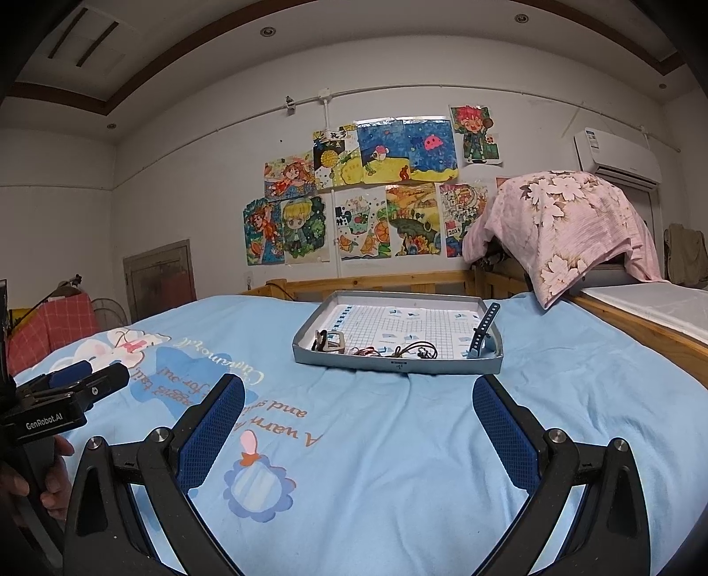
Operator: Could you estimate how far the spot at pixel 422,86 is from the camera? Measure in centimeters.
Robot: 113.9 centimeters
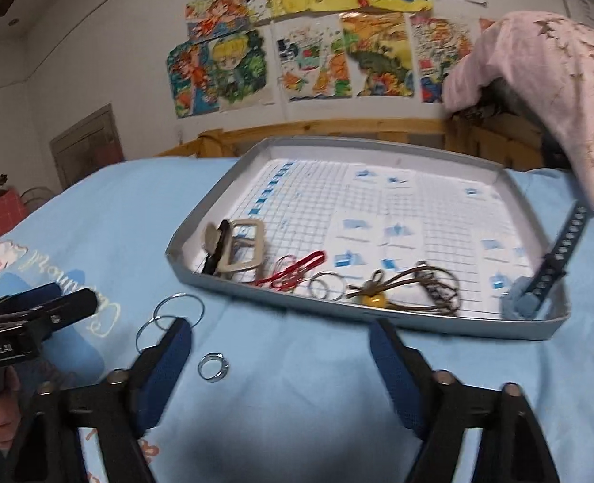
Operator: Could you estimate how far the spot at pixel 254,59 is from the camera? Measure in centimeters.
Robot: 94.4 centimeters
